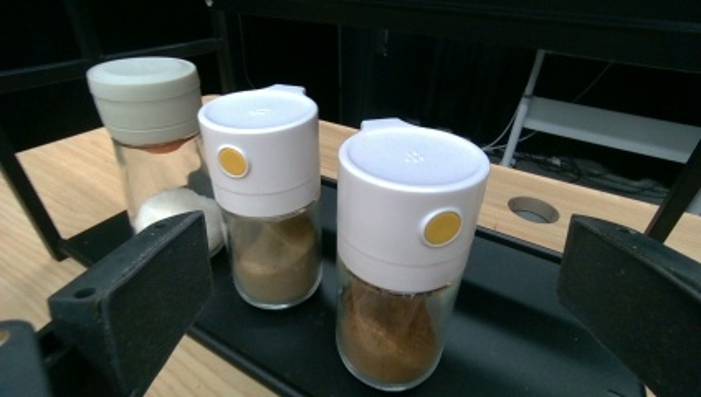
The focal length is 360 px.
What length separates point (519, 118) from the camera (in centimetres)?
161.6

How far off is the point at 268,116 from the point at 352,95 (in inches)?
53.51

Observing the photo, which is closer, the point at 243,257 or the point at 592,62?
the point at 243,257

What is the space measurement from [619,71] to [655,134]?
0.30 meters

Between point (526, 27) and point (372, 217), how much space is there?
169 millimetres

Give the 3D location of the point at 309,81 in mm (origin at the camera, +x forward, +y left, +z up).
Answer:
(1399, 155, 454)

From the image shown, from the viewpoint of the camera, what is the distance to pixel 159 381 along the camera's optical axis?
0.663ft

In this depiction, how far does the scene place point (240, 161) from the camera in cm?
16.5

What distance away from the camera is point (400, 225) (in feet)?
0.42

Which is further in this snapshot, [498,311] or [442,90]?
[442,90]

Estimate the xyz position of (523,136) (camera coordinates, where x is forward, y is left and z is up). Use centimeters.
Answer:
(184.3, -89.2, 31.8)

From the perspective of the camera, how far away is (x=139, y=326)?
0.208 ft

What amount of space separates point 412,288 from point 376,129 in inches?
2.83

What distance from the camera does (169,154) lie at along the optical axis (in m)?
0.22

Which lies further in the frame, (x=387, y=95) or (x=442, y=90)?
(x=442, y=90)

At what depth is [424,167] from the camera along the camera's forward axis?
0.447ft

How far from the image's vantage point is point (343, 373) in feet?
0.66
